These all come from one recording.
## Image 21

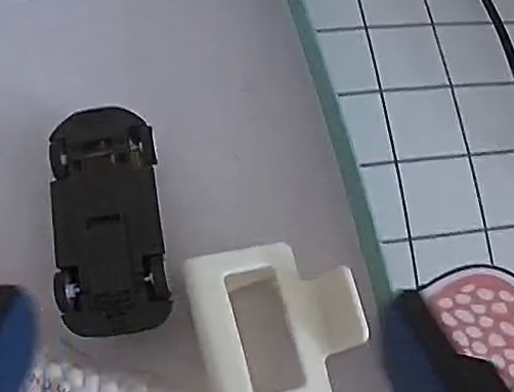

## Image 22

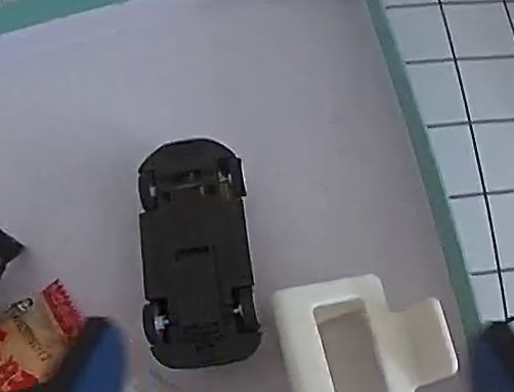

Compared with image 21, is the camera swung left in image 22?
Yes
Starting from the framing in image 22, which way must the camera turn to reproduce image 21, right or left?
Right
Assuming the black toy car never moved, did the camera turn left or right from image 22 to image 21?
Right
